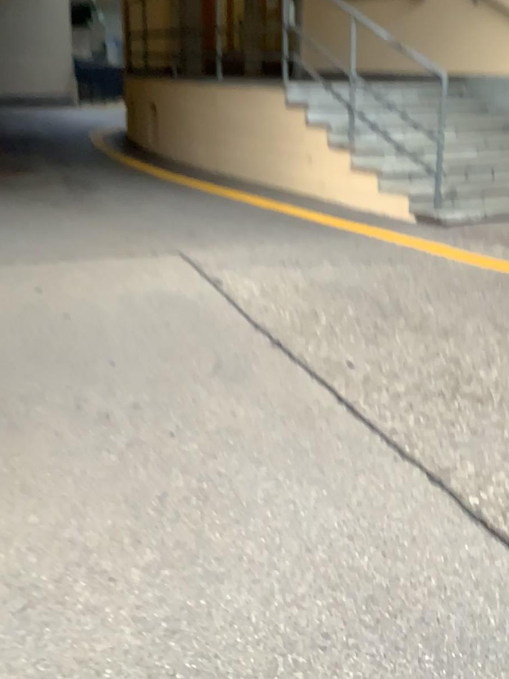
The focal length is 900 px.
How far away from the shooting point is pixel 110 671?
81.6 inches

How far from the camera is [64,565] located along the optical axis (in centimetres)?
246

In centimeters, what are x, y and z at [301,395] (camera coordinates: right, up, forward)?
(18, -22, 350)

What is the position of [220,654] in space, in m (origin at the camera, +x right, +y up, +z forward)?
(-0.08, -0.72, 2.12)

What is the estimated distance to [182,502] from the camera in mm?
2767

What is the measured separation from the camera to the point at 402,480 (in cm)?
289

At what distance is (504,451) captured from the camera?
10.1 ft

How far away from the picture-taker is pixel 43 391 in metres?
3.56

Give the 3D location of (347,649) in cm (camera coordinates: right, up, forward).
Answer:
(22, -72, 213)

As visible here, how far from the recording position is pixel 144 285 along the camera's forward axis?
4698mm

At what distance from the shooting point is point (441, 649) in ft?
6.98

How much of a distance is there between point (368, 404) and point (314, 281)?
58.8 inches

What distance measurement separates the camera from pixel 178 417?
333cm
